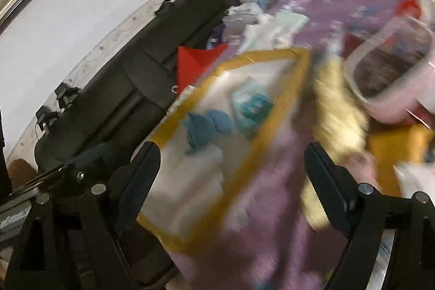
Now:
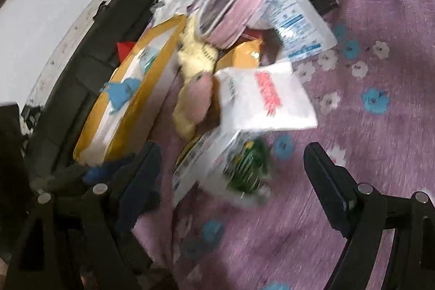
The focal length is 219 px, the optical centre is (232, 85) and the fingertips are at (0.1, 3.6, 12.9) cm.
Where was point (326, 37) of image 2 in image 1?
out of view
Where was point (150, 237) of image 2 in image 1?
out of view
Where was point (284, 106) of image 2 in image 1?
out of view
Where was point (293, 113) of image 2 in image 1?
out of view
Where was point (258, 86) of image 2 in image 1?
out of view
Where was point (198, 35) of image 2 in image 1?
[354, 95]
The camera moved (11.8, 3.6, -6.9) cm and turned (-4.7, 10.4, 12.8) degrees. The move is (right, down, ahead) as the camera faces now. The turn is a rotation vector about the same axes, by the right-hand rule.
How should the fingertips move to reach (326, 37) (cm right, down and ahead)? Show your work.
Same point in image 1: out of view, so can't triangulate
Estimated depth ≈ 20.0 cm
Right of the camera ≈ 9.4 cm
Down from the camera ≈ -4.8 cm
Offset = (right, down, depth) - fingertips = (9.4, -4.8, 20.0) - (0.1, 3.6, 12.9) = (9.3, -8.4, 7.1) cm
Is that point where the fingertips would close? no
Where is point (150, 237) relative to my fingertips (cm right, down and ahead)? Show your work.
Same point in image 1: out of view, so can't triangulate
Estimated depth ≈ 17.3 cm
Right of the camera ≈ -8.4 cm
Down from the camera ≈ 15.6 cm
Offset = (right, down, depth) - fingertips = (-8.4, 15.6, 17.3) - (0.1, 3.6, 12.9) = (-8.5, 12.0, 4.4) cm
Is that point where the fingertips would close? no
